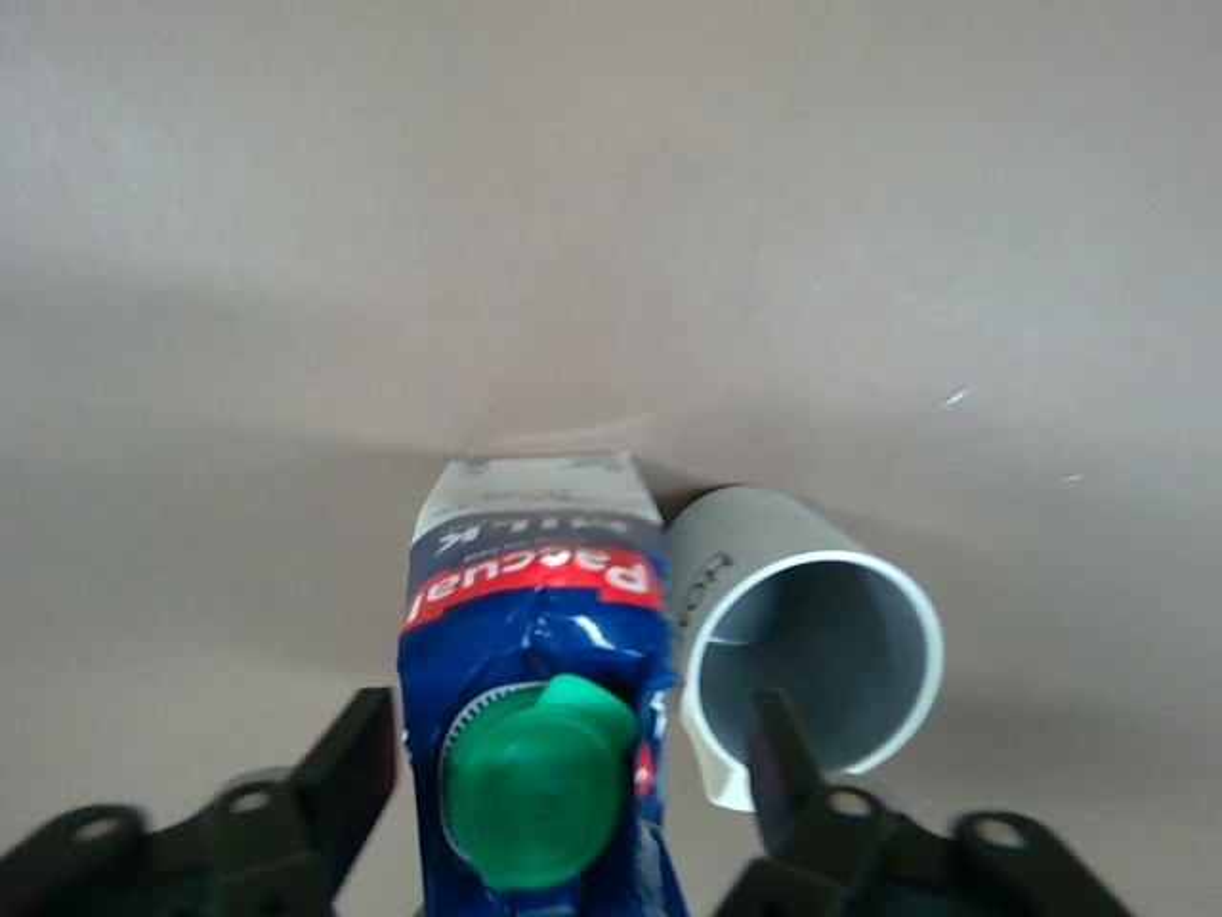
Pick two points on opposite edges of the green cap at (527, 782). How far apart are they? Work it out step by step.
Physical size ≈ 3.5 cm
Endpoints: (443, 782), (627, 782)
Size in the image = 627 − 443 = 184 px
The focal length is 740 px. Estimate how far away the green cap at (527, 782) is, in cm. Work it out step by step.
Depth = focal length × physical size / size in the image = 740 × 3.5 / 184 = 14.1 cm
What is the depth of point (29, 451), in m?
0.287
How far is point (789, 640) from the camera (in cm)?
31.4
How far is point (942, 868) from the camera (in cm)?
10.2
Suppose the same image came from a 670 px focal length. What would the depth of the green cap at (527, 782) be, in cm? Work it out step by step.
Depth = focal length × physical size / size in the image = 670 × 3.5 / 184 = 12.7 cm
